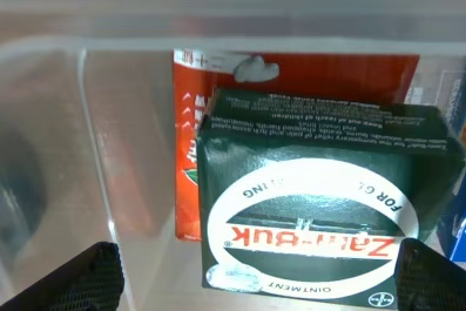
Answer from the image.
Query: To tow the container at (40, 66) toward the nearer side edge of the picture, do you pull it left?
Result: Yes.
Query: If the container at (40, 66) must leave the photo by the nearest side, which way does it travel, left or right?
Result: Left.
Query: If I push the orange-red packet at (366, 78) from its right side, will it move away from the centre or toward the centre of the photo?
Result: Toward the centre.
